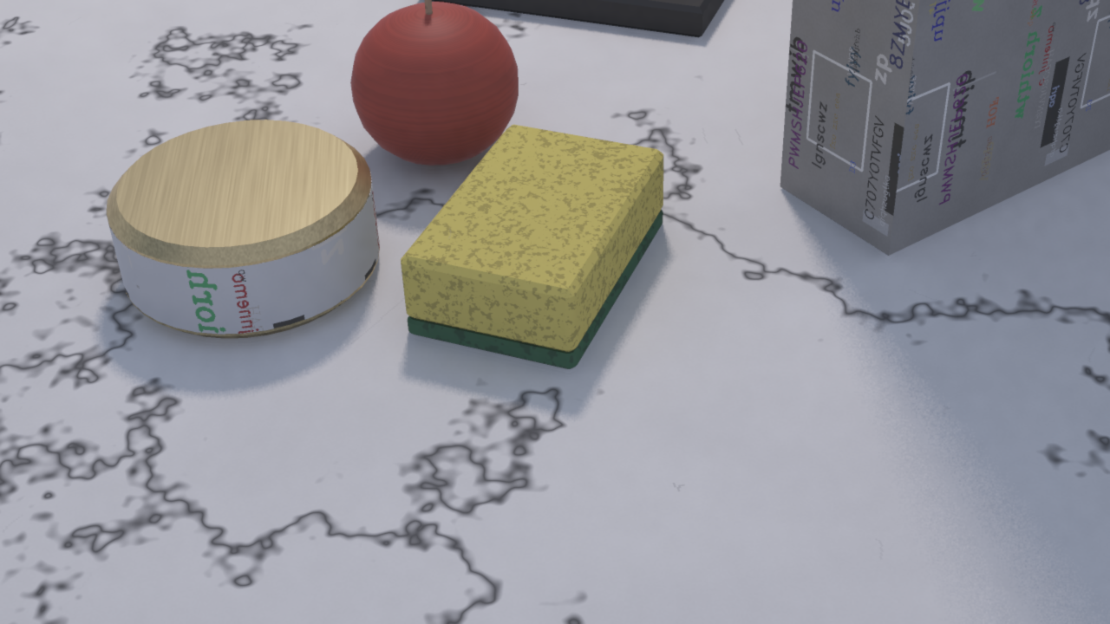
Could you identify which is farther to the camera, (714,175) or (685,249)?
(714,175)

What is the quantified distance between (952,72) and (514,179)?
0.142 m

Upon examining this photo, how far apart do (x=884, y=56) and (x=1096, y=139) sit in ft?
0.390

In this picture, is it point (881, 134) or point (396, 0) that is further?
point (396, 0)

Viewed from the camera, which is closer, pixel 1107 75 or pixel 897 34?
pixel 897 34

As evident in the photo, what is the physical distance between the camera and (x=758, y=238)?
51.7cm

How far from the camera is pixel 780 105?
589 mm

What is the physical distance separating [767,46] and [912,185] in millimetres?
154

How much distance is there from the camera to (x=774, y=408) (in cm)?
44.6

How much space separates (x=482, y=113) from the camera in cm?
53.3

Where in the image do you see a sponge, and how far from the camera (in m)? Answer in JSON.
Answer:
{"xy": [535, 245], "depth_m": 0.465}

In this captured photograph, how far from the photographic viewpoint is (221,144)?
1.672 ft

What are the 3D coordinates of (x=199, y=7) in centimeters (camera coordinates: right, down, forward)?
(-15.7, -13.5, 67.5)

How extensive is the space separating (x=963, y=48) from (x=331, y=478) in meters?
0.233

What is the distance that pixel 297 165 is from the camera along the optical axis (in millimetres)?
497

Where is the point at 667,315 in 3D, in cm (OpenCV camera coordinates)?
(3.6, 0.1, 48.4)

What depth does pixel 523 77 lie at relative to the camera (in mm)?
614

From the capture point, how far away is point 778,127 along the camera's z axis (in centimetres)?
57.5
